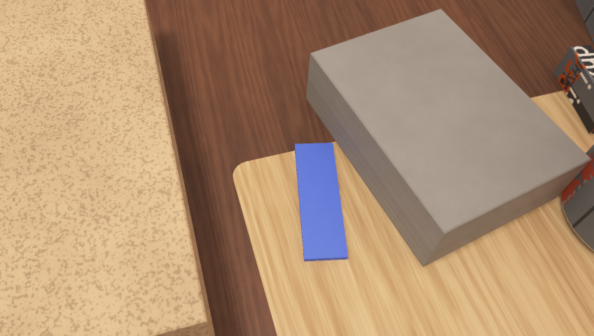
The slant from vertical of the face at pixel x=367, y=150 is 0 degrees.
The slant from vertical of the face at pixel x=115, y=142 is 90 degrees.
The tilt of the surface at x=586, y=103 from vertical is 0 degrees.
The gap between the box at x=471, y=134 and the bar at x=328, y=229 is 0.3 centimeters.
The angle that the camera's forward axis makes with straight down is 34 degrees.
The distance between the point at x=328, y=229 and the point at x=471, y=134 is 9.0 centimeters.
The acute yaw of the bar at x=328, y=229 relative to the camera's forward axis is 8 degrees.
